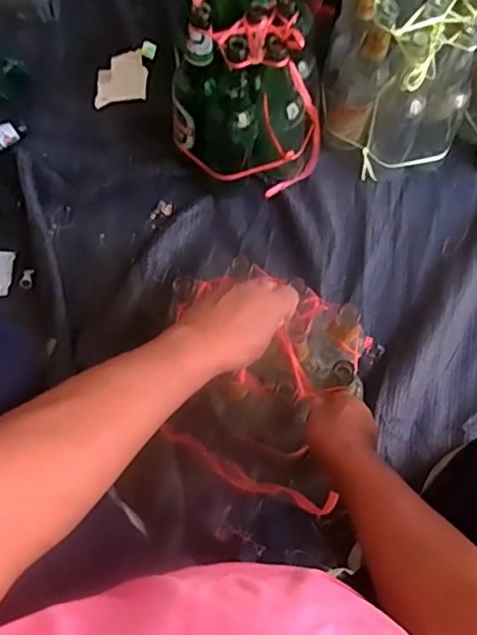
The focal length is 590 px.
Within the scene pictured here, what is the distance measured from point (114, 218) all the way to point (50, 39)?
13.97 inches

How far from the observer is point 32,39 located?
1.090m

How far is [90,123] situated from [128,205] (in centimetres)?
17.5

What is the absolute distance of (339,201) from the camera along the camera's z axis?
0.956 m

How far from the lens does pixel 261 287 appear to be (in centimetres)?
59.4

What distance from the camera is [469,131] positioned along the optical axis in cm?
95.8

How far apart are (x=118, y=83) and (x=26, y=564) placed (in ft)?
2.913

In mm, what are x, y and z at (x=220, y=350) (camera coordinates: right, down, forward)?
(-15, 31, 537)

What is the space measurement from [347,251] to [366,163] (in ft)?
0.451

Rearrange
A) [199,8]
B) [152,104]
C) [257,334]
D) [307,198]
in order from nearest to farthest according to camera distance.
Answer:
[257,334] → [199,8] → [307,198] → [152,104]

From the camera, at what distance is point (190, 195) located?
981 mm

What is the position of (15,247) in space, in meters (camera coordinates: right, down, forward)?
(-0.348, -0.107, 0.991)

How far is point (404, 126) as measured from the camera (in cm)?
86.1

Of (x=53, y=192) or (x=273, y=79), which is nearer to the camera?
(x=273, y=79)

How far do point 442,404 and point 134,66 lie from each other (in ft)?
2.512

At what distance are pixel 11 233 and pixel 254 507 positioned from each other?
575 mm

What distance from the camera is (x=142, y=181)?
1002mm

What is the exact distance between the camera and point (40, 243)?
984 millimetres

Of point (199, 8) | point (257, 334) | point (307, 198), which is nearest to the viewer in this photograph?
point (257, 334)

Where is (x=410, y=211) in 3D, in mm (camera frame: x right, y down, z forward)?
(281, -170, 950)

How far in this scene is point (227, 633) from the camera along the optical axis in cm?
29.7

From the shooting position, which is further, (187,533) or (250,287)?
(187,533)
